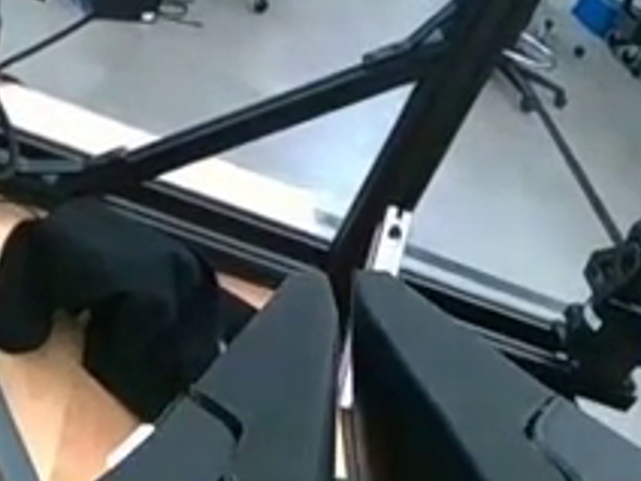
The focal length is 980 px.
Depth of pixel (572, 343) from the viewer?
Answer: Relative to the camera, pixel (572, 343) sits at a depth of 34.8in.
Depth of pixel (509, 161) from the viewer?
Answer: Relative to the camera, pixel (509, 161) sits at a depth of 151.3in.
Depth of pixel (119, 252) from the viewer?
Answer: Relative to the camera, pixel (119, 252) sits at a depth of 23.4in.
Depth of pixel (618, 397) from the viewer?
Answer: Relative to the camera, pixel (618, 397) sits at a depth of 34.7in.
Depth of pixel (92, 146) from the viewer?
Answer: Relative to the camera, pixel (92, 146) sits at a depth of 32.7in.
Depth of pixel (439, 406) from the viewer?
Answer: Relative to the camera, pixel (439, 406) sits at a depth of 3.0in.
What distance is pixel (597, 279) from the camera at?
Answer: Along the camera's viewing axis, pixel (597, 279) is 34.3in out.
